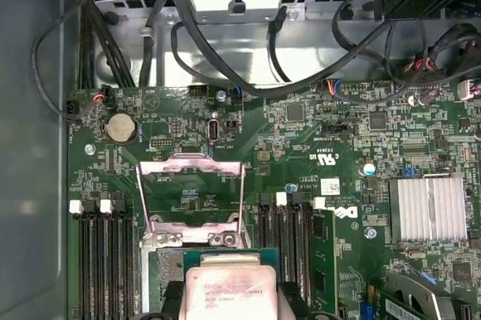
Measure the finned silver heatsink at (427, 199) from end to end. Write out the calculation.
Physical span ~ 4.1 cm
Edges: (426, 177), (429, 239)
Span in pixels = sqrt((429 - 426)**2 + (239 - 177)**2) = 62 px
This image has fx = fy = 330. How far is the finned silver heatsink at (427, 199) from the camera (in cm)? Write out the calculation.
Depth = focal length * physical span / span in pixels = 330 * 4.1 / 62 = 21.8 cm
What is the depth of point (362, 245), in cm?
22.5
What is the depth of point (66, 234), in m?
0.23
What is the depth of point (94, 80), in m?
0.25
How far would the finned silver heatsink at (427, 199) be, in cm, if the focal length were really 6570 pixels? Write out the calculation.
Depth = focal length * physical span / span in pixels = 6570 * 4.1 / 62 = 434.5 cm
